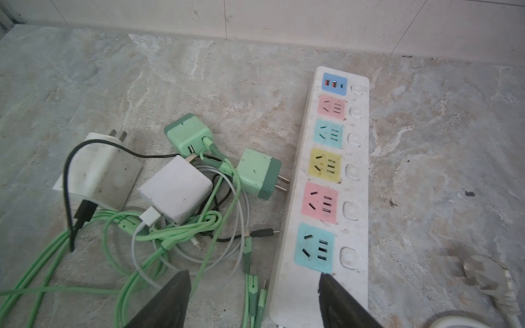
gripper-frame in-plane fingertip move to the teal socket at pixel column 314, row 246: 0.056 meters right; 0.042 meters down
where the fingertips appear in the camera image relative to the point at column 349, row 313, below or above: above
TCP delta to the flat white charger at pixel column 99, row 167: 0.135 meters left; 0.020 meters up; 0.089 meters forward
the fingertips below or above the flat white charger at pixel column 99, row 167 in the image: below
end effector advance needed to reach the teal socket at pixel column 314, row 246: 0.059 meters
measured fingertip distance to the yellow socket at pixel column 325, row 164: 0.148 meters
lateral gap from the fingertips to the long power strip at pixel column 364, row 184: 0.120 meters right
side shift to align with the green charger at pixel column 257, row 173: 0.006 meters right
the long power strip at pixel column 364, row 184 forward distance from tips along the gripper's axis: 0.107 meters
